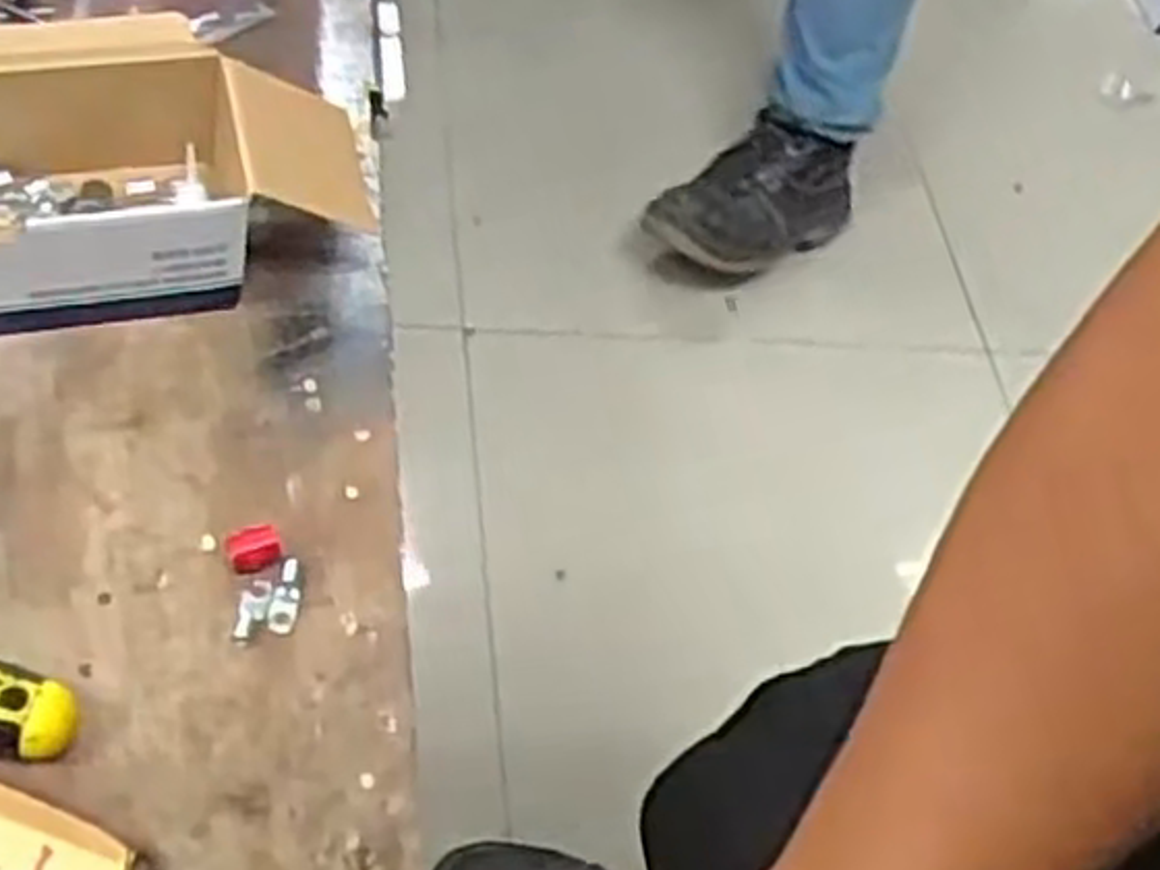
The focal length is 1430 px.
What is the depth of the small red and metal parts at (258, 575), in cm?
59.8
